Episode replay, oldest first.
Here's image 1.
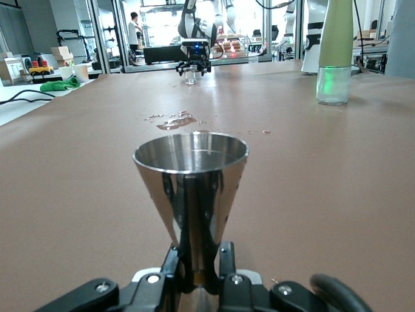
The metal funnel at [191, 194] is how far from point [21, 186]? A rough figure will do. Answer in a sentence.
I'd say 36 centimetres.
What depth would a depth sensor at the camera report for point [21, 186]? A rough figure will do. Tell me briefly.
Estimated at 38 centimetres.
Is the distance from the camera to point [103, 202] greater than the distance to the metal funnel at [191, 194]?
Yes.
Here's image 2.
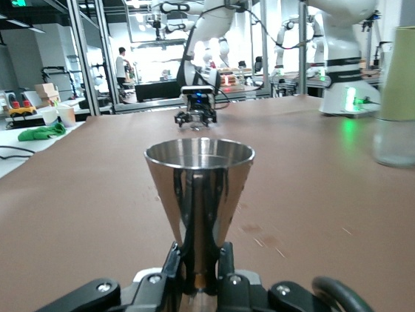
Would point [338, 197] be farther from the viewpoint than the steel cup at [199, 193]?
Yes.
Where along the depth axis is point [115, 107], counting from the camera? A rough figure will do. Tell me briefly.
About 208 centimetres.
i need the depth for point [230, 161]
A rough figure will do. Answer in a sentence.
Point [230, 161] sits about 14 centimetres away.
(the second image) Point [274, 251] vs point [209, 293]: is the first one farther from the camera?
Yes.
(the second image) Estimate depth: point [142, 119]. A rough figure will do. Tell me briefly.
Looks like 132 centimetres.
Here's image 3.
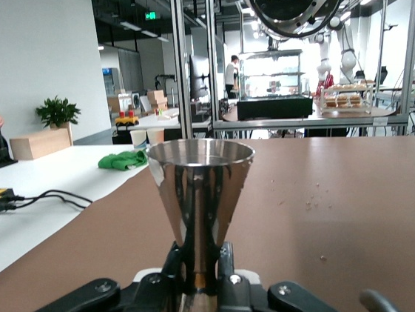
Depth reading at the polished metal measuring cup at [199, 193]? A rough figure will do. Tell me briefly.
About 11 centimetres.
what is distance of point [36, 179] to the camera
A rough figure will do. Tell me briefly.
Roughly 94 centimetres.
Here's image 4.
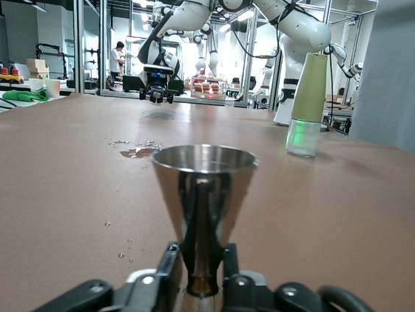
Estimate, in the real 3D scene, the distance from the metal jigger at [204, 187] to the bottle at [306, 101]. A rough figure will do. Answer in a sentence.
They're about 59 centimetres apart.
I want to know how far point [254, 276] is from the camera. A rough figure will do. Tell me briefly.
Estimated at 20 centimetres.
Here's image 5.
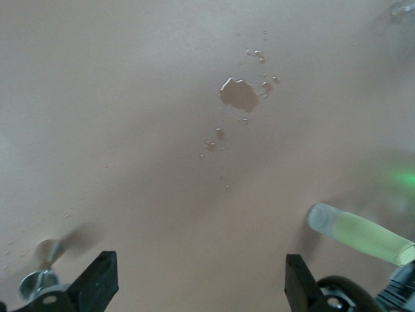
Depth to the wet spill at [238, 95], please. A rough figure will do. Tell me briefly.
Estimated at 59 centimetres.
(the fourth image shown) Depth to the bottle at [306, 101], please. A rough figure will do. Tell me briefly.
About 64 centimetres from the camera.
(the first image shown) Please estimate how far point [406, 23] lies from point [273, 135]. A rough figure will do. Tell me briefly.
Approximately 172 centimetres.
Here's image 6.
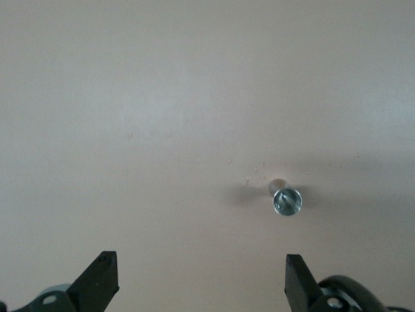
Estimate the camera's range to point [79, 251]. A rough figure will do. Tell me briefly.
65 centimetres.
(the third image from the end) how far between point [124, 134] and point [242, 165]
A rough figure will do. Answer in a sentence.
That's roughly 65 centimetres.
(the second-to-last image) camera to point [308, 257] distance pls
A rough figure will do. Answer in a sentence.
The depth is 73 centimetres.
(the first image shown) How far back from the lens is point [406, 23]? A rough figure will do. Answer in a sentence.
I'd estimate 163 centimetres.
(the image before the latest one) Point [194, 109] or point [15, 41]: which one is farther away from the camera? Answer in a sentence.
It would be point [194, 109].
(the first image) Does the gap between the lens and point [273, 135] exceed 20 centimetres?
Yes.
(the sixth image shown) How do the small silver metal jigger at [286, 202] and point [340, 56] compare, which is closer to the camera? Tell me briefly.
Looks like the small silver metal jigger at [286, 202].
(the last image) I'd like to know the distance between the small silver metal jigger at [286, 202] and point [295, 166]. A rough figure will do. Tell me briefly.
Roughly 12 centimetres.
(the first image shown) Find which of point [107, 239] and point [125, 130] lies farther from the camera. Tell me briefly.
Looks like point [125, 130].
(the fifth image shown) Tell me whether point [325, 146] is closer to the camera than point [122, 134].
No.
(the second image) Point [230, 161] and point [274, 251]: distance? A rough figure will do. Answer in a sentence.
They're about 21 centimetres apart.
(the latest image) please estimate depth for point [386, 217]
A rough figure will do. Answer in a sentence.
Point [386, 217] sits about 56 centimetres away.
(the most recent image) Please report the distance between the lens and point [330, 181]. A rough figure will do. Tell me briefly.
57 centimetres from the camera.
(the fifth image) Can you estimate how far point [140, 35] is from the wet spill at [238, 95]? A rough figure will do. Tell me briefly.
Estimated: 22 centimetres.
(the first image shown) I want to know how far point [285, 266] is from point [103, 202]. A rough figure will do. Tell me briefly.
21 centimetres or so.
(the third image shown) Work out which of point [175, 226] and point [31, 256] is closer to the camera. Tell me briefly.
Point [175, 226], I think.
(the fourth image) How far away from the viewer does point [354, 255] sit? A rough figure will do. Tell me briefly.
Maybe 27 centimetres.
